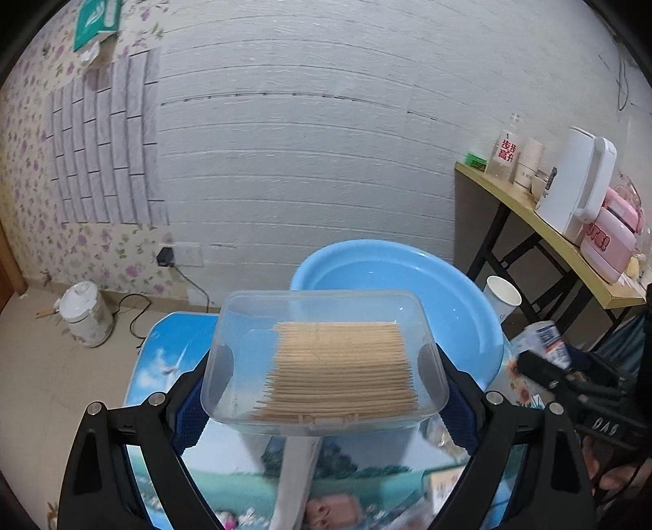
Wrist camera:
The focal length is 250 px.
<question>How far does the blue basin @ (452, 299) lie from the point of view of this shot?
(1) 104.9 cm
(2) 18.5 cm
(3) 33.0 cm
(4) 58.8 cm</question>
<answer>(3)</answer>
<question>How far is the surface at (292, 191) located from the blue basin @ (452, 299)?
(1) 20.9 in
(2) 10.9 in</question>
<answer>(1)</answer>
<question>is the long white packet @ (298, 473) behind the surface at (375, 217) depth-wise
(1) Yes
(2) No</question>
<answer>(2)</answer>
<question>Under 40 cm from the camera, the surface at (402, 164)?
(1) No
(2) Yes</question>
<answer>(1)</answer>
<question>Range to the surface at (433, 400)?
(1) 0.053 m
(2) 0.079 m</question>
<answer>(2)</answer>
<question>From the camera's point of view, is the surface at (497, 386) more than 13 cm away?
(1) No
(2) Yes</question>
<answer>(2)</answer>
